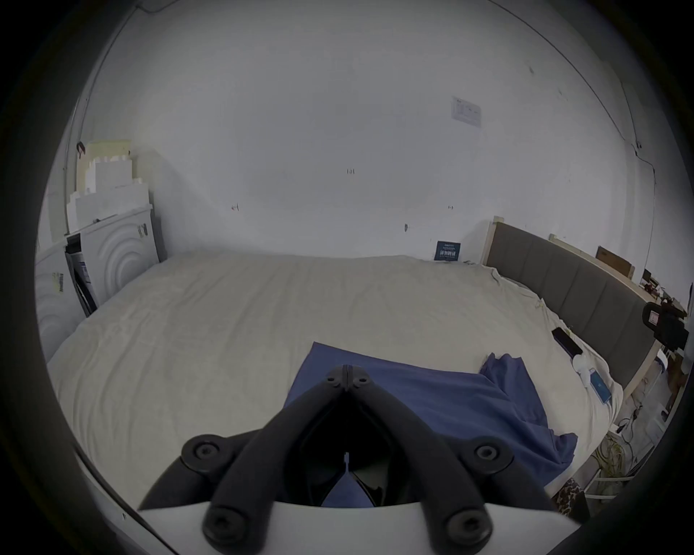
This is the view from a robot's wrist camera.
What's the distance from my viewpoint to point column 269, row 220?
Answer:
106.3 cm
I'm checking: point column 487, row 285 further than 64 cm from the camera? Return a boolean.
Answer:
true
How far is point column 350, row 327 located from point column 494, row 173?
Answer:
131.8 cm
Work out how far point column 505, row 183 is from point column 269, row 220.
Answer:
153.5 cm
whats closer to the camera point column 494, row 173 or point column 350, row 327
Answer:
point column 350, row 327
Checking: how far is point column 234, row 186 from point column 487, row 285?
Answer:
143.9 cm
